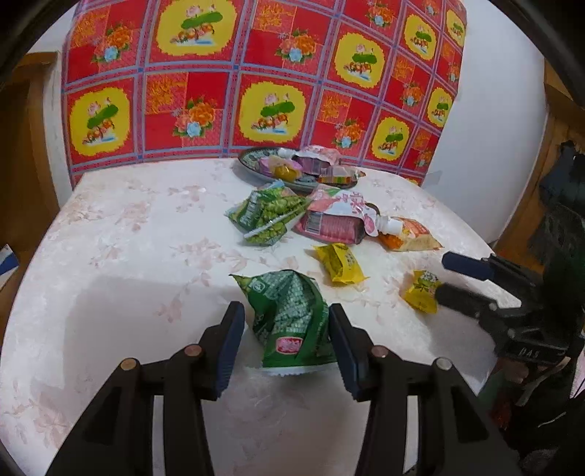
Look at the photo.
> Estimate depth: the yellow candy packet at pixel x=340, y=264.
16 centimeters.
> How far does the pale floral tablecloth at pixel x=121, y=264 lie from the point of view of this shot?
14 centimeters.
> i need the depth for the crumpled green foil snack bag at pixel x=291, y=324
10 centimeters.
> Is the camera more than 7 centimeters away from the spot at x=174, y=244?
Yes.
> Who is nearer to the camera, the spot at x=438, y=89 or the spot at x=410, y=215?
The spot at x=410, y=215.
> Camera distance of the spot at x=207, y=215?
20 centimeters.
